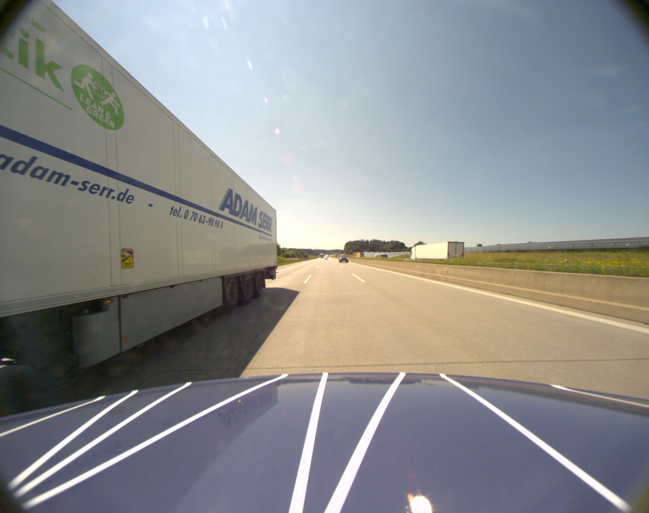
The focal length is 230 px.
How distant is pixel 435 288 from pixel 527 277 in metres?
3.67

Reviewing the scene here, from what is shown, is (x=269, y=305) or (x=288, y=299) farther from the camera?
(x=288, y=299)

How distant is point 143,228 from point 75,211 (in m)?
0.87

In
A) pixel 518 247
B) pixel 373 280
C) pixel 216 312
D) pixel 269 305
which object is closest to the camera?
pixel 216 312

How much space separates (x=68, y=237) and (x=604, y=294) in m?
9.60

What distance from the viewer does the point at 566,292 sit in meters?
6.13

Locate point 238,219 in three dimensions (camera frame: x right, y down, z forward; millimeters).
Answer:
(-2544, -1151, 6647)

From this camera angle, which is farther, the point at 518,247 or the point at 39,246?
the point at 518,247

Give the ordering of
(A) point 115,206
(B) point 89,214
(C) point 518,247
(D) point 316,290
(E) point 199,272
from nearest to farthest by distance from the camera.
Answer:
(B) point 89,214, (A) point 115,206, (E) point 199,272, (D) point 316,290, (C) point 518,247

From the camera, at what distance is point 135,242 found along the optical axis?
9.99ft

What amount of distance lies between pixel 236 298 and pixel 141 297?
359 centimetres

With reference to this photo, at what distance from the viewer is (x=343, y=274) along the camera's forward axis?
19.9 m

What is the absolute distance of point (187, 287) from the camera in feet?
13.8

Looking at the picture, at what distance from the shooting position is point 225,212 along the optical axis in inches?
232

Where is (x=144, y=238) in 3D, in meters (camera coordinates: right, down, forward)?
(-2.55, -0.29, 3.19)

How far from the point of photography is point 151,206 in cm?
336

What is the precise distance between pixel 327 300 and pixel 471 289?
6459 mm

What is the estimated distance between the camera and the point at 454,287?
10.8 meters

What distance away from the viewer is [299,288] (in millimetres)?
11908

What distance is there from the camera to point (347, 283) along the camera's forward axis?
43.8 ft

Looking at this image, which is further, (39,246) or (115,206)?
(115,206)

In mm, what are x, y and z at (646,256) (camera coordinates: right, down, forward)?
(41514, -369, 29511)

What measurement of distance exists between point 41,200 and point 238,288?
5.12 m
